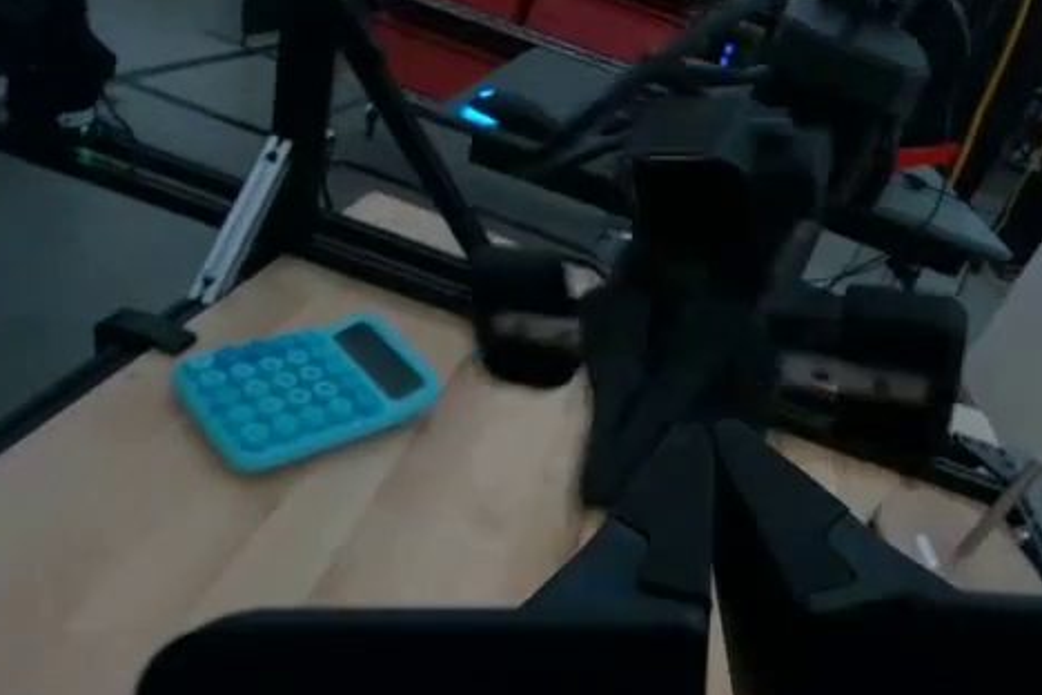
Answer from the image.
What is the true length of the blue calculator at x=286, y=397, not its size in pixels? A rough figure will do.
around 16 cm

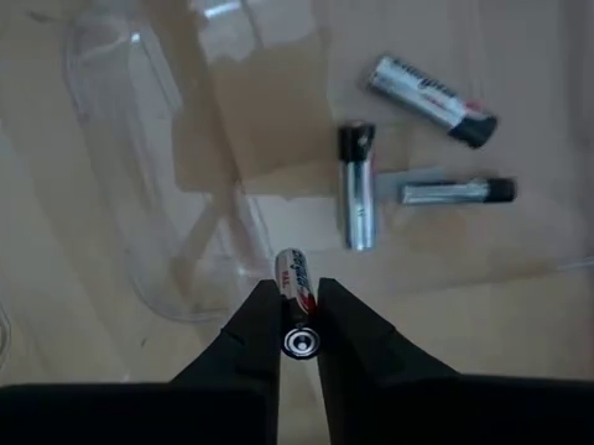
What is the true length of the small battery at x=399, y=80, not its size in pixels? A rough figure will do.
around 5 cm

